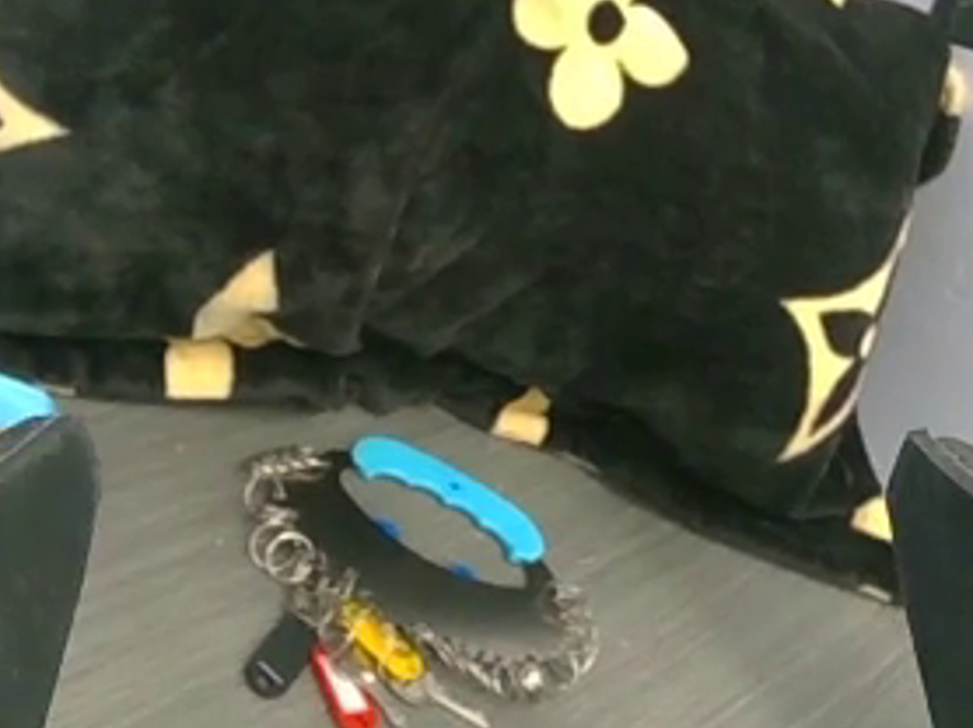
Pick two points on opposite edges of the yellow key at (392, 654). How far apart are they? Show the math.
Real span ≈ 4.8 cm
Edge pixels: (347, 609), (418, 681)
Span in the image = √((418 - 347)² + (681 - 609)²) = 101 px
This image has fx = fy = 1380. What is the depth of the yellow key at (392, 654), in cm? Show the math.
Depth = focal length × real span / span in the image = 1380 × 4.8 / 101 = 65.6 cm
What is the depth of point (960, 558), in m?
0.127
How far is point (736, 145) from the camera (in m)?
0.740
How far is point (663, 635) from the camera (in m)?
0.753
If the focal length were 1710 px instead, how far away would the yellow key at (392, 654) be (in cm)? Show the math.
Depth = focal length × real span / span in the image = 1710 × 4.8 / 101 = 81.3 cm
